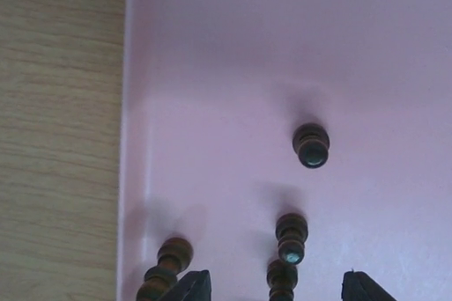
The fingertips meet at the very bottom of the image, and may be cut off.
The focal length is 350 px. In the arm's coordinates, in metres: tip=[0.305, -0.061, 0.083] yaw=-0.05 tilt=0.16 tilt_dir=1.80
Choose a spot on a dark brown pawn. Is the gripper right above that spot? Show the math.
Dark brown pawn: at (281, 275)
Where the gripper would land: (284, 201)
Offset right in the image ≈ 0.000 m
Offset up in the image ≈ -0.034 m
Image right, in the arm's axes = (cos(yaw), sin(yaw)) = (cos(-0.05), sin(-0.05)) = (0.999, -0.050)
Image up, in the arm's axes = (-sin(yaw), cos(yaw)) = (0.050, 0.999)
Move = offset right · image right + offset up · image up = 0.000 · (0.999, -0.050) + (-0.034) · (0.050, 0.999) = (-0.002, -0.034) m
New position = tip + move = (0.305, -0.061) + (-0.002, -0.034) = (0.303, -0.095) m
Distance to move = √((-0.002)² + (-0.034)²) = 0.034 m
Lined up (within 0.02 m)? 0.034 ≥ 0.02, so no
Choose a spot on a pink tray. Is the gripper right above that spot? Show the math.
Pink tray: at (424, 59)
Where the gripper would land: (284, 201)
Offset right in the image ≈ 0.057 m
Offset up in the image ≈ 0.064 m
Image right, in the arm's axes = (cos(yaw), sin(yaw)) = (cos(-0.05), sin(-0.05)) = (0.999, -0.050)
Image up, in the arm's axes = (-sin(yaw), cos(yaw)) = (0.050, 0.999)
Move = offset right · image right + offset up · image up = 0.057 · (0.999, -0.050) + 0.064 · (0.050, 0.999) = (0.060, 0.061) m
New position = tip + move = (0.305, -0.061) + (0.060, 0.061) = (0.365, 0.000) m
Distance to move = √(0.060² + 0.061²) = 0.086 m
Lined up (within 0.02 m)? 0.086 ≥ 0.02, so no
